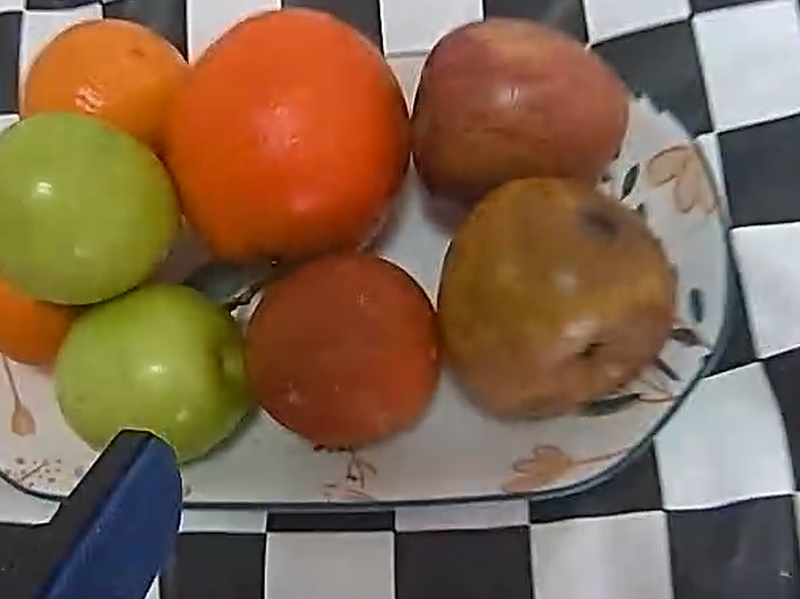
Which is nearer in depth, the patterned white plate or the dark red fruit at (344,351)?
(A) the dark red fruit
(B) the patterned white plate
A
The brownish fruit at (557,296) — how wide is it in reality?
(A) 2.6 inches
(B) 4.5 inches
A
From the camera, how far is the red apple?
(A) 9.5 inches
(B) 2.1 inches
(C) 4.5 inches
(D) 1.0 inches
A
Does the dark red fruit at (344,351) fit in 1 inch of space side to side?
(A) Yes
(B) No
B
